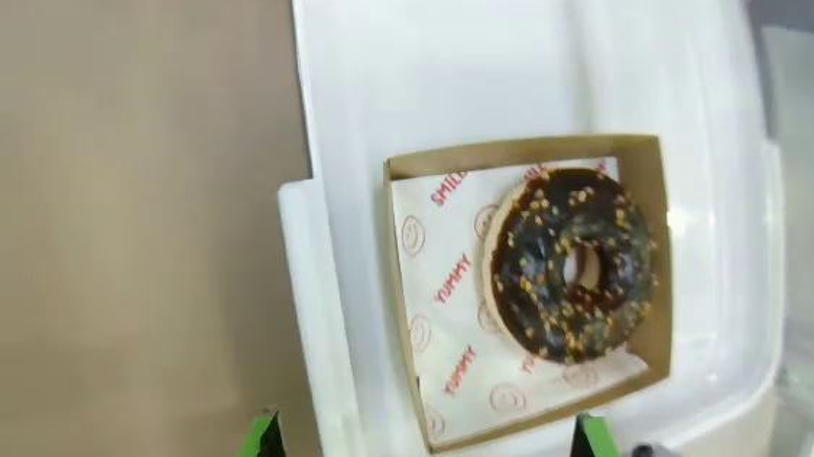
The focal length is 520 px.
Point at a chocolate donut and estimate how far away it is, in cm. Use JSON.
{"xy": [566, 213], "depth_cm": 23.0}
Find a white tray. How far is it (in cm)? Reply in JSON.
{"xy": [447, 33], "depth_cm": 23.2}
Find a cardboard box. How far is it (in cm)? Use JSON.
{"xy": [636, 152], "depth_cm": 23.9}
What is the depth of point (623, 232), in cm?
23.8
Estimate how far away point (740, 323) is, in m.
0.315
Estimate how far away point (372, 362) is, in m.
0.233
